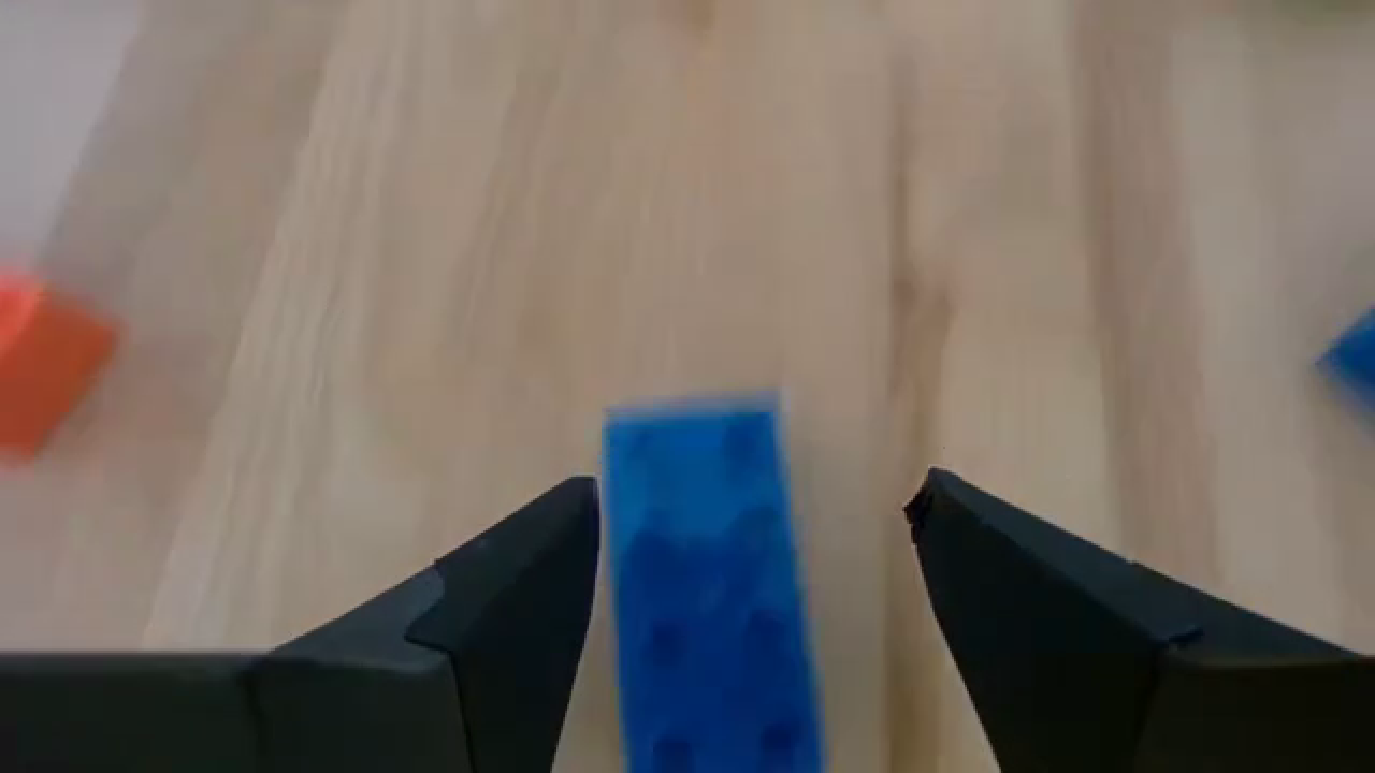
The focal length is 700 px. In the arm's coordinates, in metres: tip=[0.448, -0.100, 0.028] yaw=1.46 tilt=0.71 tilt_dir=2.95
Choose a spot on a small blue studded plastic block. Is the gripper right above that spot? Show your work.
Small blue studded plastic block: at (710, 591)
Spot straight below the gripper: (747, 527)
Offset right in the picture ≈ -0.006 m
Offset up in the picture ≈ -0.011 m
Picture right, in the arm's axes = (cos(yaw), sin(yaw)) = (cos(1.46), sin(1.46)) = (0.111, 0.994)
Picture up, in the arm's axes = (-sin(yaw), cos(yaw)) = (-0.994, 0.111)
Move = offset right × picture right + offset up × picture up = -0.006 × (0.111, 0.994) + (-0.011) × (-0.994, 0.111) = (0.010, -0.007) m
New position = tip + move = (0.448, -0.100) + (0.010, -0.007) = (0.458, -0.107) m
Length of the move = √(0.010² + (-0.007)²) = 0.012 m
Lined up (within 0.02 m)? 0.012 < 0.02, so yes
